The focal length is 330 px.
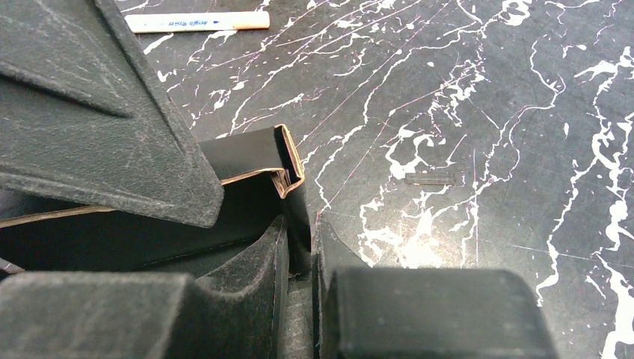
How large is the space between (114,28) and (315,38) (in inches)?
8.43

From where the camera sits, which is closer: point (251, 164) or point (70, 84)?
point (70, 84)

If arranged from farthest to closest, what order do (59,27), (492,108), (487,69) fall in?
(487,69) > (492,108) > (59,27)

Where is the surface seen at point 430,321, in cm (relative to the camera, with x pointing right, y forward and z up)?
(1.1, 3.1, -1.3)

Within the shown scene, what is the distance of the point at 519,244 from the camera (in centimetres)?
17.4

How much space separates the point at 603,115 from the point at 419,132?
129 mm

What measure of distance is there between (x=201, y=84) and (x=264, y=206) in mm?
142

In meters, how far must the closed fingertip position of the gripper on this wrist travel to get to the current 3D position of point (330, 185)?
0.05

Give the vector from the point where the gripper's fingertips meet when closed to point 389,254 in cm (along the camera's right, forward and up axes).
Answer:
(4.6, 2.3, -2.1)

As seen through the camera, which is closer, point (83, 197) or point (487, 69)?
point (83, 197)

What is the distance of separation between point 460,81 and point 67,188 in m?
0.24

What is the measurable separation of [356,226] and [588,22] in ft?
0.92

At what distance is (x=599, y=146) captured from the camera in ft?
0.68

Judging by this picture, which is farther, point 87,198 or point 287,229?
point 287,229

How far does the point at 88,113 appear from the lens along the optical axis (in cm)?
7.5

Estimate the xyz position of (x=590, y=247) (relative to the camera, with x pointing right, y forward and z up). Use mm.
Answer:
(147, 173, -35)

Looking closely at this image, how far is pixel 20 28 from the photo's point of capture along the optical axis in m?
0.06

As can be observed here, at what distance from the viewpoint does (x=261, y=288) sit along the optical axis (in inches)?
2.73

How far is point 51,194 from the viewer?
70 mm

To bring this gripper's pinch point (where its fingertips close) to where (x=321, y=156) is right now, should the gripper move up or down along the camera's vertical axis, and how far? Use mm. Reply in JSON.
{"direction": "up", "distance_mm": 34}

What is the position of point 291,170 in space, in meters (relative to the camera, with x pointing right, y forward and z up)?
(-0.010, 0.120, 0.005)

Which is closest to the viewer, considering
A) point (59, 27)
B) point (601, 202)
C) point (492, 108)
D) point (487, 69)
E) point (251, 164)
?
point (59, 27)

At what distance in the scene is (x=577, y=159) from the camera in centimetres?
20.2

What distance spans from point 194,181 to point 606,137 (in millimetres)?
256

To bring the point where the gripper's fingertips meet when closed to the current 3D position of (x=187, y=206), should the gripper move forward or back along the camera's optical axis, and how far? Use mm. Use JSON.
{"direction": "back", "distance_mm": 61}

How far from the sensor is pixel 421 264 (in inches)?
6.67

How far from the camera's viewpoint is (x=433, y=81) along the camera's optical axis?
0.24 m
